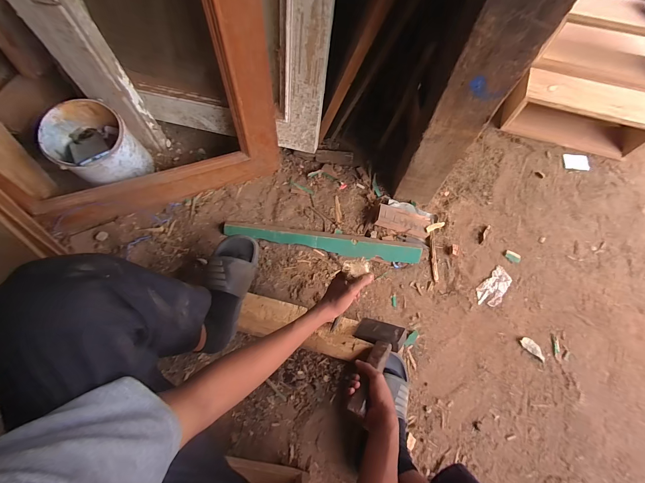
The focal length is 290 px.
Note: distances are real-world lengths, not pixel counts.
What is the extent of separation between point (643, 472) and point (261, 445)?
86.6 centimetres

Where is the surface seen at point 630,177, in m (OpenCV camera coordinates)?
(1.029, -0.214, 0.969)

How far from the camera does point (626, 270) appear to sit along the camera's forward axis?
85.2 cm

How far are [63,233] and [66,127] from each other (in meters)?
0.28

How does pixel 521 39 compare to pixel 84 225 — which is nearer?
pixel 521 39

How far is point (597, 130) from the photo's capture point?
979mm

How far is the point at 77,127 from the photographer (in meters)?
0.76

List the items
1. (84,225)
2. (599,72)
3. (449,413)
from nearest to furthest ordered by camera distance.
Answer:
1. (449,413)
2. (84,225)
3. (599,72)

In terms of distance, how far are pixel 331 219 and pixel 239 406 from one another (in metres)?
0.54

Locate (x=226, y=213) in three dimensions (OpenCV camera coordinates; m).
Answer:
(-0.287, -0.085, 0.867)

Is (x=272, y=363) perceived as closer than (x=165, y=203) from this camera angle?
Yes

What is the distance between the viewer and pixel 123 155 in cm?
73.4

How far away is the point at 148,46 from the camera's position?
2.607 ft

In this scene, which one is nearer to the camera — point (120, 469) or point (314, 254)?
point (120, 469)

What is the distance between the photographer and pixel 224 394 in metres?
0.39

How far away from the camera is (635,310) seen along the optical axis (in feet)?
2.64

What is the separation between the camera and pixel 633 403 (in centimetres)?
70.6

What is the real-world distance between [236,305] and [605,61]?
4.236 feet

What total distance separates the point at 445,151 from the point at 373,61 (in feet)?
0.91

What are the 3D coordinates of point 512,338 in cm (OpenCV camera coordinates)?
(50.1, 25.5, 76.5)

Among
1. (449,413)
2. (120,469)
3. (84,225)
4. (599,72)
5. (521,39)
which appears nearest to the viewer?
(120,469)

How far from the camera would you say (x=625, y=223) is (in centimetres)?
90.2

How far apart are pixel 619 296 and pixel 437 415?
0.64m
